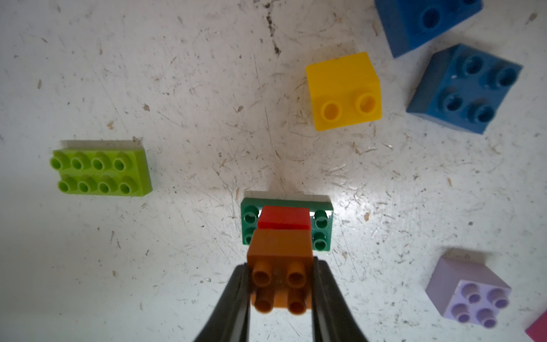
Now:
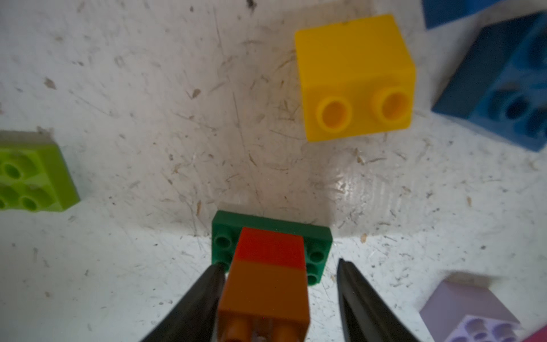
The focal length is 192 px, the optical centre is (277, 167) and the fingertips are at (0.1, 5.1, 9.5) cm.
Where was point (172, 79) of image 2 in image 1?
[225, 100]
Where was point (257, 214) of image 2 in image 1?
[281, 197]
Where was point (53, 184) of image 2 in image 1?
[140, 175]
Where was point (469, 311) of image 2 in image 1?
[462, 278]
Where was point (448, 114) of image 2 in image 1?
[416, 112]
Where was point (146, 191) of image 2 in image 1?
[200, 181]
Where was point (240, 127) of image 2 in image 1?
[269, 130]
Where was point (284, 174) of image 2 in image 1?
[301, 164]
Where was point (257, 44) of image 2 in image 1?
[281, 75]
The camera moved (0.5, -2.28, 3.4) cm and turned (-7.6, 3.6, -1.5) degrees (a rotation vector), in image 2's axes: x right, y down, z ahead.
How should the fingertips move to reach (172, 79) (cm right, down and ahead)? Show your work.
Same point in image 1: (225, 100)
Lens distortion: small
With the camera's turn undone = (225, 100) rotated by (7.6, -3.6, 1.5) degrees = (211, 67)
Parallax in x = 211 - 172 = 39 px
Pixels from centre = 211 - 277 = -66 px
Depth = (focal length × move right - pixels from centre × move ahead) / parallax = (192 × 0.5 - (-66) × 3.4) / 39 = (96 - (-224.4)) / 39 = 320.4 / 39 = 8.2 cm
Right of the camera ≈ -4.5 cm
Down from the camera ≈ -3.5 cm
From the fingertips = (right, down, depth) - fingertips = (-4.5, -3.5, 8.2) - (0.1, 5.1, 9.5) = (-4.6, -8.6, -1.3) cm
Would closing now pinch that exact spot? no
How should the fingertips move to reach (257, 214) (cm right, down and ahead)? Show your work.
Same point in image 1: (281, 197)
Lens distortion: small
With the camera's turn undone = (281, 197) rotated by (7.6, -3.6, 1.5) degrees = (268, 171)
Parallax in y = 171 - 214 = -43 px
Pixels from centre = 171 - 167 = 4 px
Depth = (focal length × move down - pixels from centre × move ahead) / parallax = (192 × (-2.28) - 4 × 3.4) / (-43) = (-437.76 - 13.6) / (-43) = -451.36 / (-43) = 10.5 cm
Right of the camera ≈ -1.1 cm
Down from the camera ≈ 2.4 cm
From the fingertips = (right, down, depth) - fingertips = (-1.1, 2.4, 10.5) - (0.1, 5.1, 9.5) = (-1.2, -2.7, 1.0) cm
Would closing now pinch that exact spot? no
